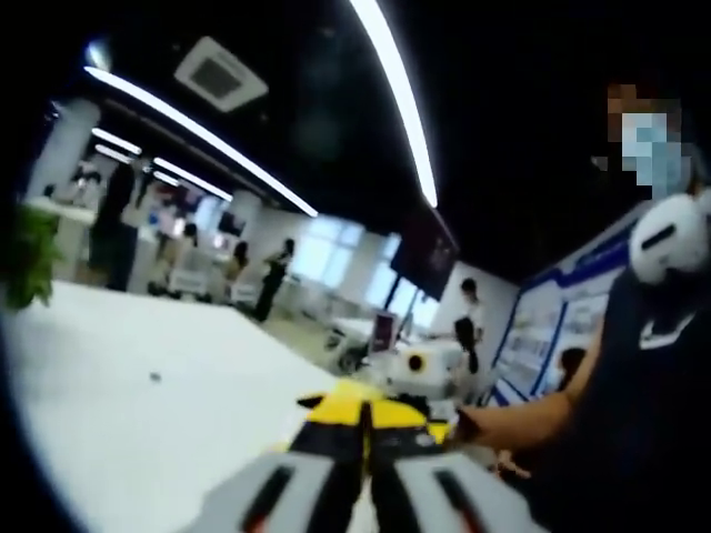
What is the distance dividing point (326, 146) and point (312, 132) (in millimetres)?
303

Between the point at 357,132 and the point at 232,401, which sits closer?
the point at 232,401

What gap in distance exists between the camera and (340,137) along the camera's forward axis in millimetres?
2565

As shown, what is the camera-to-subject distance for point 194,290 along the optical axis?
2104mm

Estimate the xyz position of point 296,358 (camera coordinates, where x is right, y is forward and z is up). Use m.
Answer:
(-0.312, 0.977, -0.314)

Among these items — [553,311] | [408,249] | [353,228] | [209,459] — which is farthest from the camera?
[353,228]

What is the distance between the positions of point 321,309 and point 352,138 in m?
3.286

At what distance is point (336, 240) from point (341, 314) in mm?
1633

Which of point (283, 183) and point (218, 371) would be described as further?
point (283, 183)

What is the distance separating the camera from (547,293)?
2434mm

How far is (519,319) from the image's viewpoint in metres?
3.234

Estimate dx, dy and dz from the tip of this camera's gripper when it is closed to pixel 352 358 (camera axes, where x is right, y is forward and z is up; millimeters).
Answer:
(-140, 2305, -705)

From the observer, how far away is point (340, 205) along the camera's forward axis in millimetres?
4814

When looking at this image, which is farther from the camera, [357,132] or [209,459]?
[357,132]

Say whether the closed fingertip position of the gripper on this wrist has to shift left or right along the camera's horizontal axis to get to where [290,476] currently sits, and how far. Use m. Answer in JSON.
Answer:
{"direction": "left", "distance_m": 0.018}

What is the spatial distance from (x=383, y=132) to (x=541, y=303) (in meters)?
2.966

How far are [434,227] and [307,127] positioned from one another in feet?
8.504

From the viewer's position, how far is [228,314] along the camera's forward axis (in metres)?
1.086

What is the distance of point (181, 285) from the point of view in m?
1.976

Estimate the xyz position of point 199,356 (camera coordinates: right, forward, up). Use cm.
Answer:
(-53.3, 58.3, -22.1)

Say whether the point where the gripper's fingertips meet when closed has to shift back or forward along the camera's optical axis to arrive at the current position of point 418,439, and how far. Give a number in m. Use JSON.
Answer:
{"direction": "back", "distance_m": 0.057}

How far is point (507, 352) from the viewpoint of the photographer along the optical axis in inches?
122.78

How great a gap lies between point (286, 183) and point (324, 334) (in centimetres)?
312.7

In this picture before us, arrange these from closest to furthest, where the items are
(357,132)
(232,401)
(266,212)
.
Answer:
(232,401), (357,132), (266,212)

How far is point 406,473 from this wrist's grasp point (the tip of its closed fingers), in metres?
0.078

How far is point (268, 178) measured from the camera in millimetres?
3737

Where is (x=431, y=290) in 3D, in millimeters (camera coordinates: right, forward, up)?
(342, 1188, -14)
